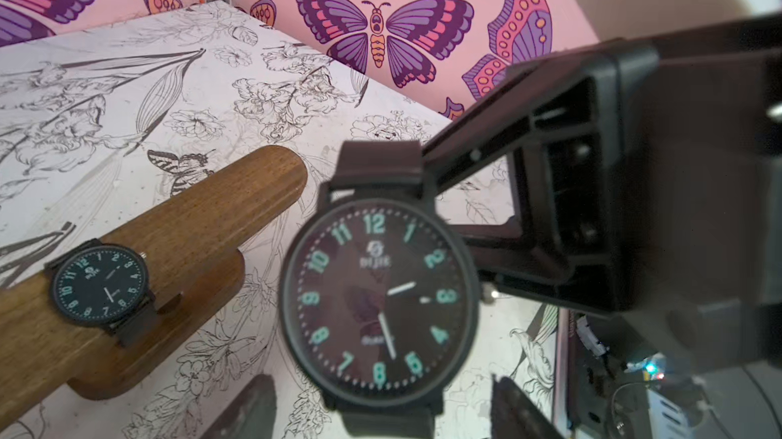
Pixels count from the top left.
<question>If the photo were rotated a quarter turn clockwise, would the brown wooden stand @ [10, 350] end up nearer the bottom or top?</question>
<answer>top</answer>
<question>If the goal is to get the watch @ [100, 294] farther from the photo's vertical midline, should I tap its left or right side?</question>
<answer>right</answer>
<question>Should a rope on the watch be pulled rightwards to centre it in the frame?</question>
<answer>yes</answer>
